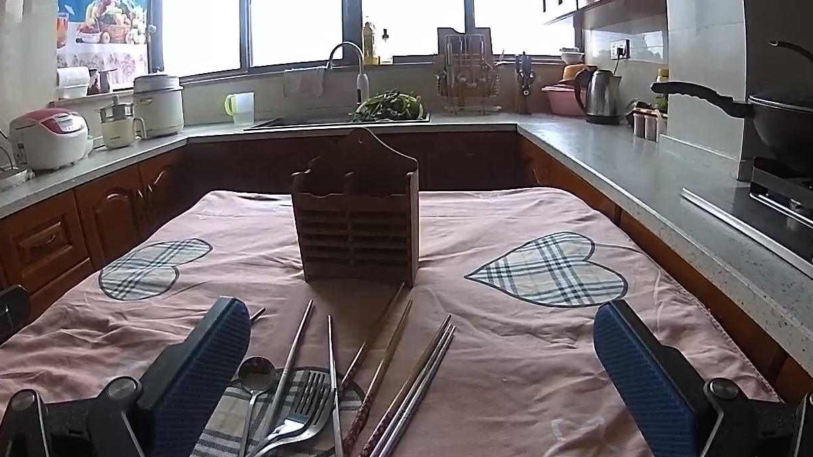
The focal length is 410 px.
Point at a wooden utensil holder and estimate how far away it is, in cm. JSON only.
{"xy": [356, 197], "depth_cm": 46.3}
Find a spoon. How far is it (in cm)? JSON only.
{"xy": [255, 370], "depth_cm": 31.5}
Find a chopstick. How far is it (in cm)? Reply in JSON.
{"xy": [393, 343], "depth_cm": 36.2}
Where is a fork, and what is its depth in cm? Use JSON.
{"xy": [307, 419], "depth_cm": 26.7}
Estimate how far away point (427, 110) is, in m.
2.051
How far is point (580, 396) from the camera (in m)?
0.270
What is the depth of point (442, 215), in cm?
70.7
